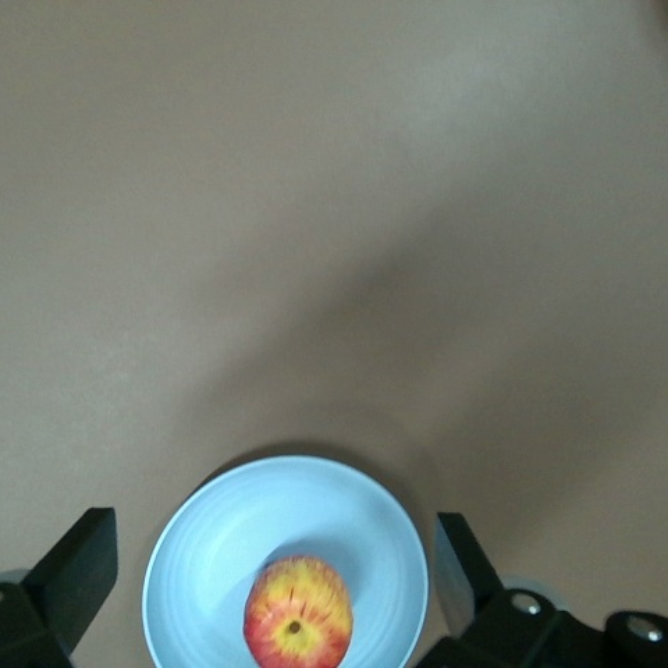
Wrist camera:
Estimate the camera's range to the apple at (298, 608).
Answer:
Approximately 33.5 cm
For the blue plate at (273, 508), what's the left/right correction for the gripper?
Answer:
Left by 1.7 cm
To point directly at the apple at (298, 608), which way does the arm need to shift in the wrist camera view, upward or downward?
Answer:
Down
How far forward must the end effector still travel before its fingertips come level with the blue plate?
Answer:
Approximately 21.8 cm
